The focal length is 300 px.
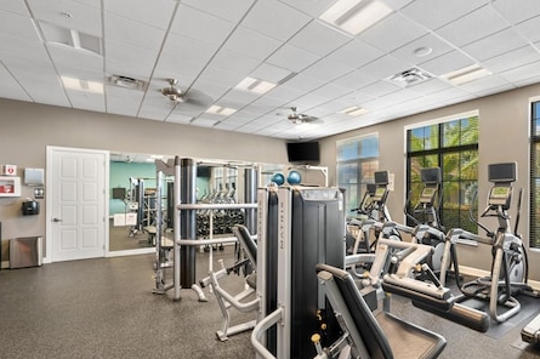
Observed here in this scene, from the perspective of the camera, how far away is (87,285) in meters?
5.17

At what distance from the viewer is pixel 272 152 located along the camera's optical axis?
9.35 m

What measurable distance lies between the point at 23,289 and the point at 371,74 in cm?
610

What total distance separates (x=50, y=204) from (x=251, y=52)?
5596 mm

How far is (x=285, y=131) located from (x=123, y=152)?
159 inches

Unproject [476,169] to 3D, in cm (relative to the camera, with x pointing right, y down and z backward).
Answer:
(391, -20, -500)

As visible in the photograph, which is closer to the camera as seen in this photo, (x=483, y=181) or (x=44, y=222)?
(x=483, y=181)

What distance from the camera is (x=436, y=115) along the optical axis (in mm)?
5629

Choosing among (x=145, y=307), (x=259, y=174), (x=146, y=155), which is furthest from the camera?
(x=146, y=155)

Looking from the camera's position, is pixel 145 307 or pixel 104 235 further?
pixel 104 235

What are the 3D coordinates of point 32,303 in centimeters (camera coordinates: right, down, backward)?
(-301, 162, -441)

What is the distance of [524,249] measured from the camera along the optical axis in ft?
12.8

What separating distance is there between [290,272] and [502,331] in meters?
2.59

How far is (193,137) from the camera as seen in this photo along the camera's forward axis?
830 cm

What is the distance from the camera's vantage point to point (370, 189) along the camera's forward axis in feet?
19.1

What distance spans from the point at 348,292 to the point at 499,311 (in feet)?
11.1

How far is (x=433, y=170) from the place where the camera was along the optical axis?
464 cm

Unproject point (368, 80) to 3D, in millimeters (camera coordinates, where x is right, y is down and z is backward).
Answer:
(1579, -1560, -4459)

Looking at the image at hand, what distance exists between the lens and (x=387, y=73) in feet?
13.6

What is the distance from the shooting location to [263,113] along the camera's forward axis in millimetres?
6658

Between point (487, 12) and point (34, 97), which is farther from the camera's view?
point (34, 97)

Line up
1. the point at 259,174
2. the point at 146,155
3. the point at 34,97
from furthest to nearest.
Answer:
the point at 146,155, the point at 34,97, the point at 259,174

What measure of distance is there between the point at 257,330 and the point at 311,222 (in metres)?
0.84
